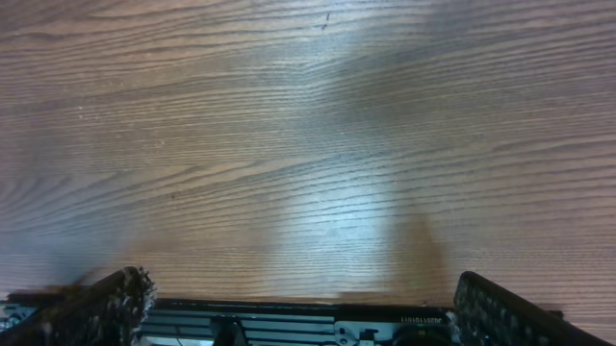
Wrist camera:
Where along the depth axis is the point at (316, 199), counting from the camera, in inches? A rough figure will do.

Roughly 13 inches from the viewpoint.

Where along the depth axis is the point at (22, 142), counting from the camera, in inches? A rough figure will do.

Roughly 15 inches from the viewpoint.

Where along the depth axis is the point at (97, 47), counting from the camera, in inches? A rough figure will do.

Roughly 12 inches from the viewpoint.

Where along the depth axis is the point at (320, 221), counting from the camera, in inches? A rough figure will do.

Roughly 14 inches from the viewpoint.

Where along the depth axis is the point at (480, 111), counting from the camera, in inches? A rough figure will do.

Roughly 11 inches from the viewpoint.

